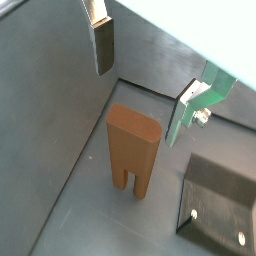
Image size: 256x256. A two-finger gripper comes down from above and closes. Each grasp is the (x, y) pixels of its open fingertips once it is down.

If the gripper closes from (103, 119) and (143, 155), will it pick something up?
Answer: No

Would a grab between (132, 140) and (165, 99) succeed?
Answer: No

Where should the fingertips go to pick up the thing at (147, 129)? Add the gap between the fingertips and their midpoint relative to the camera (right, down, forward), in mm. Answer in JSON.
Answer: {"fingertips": [[100, 140], [164, 143]], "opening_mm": 83, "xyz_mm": [9, 12, 200]}

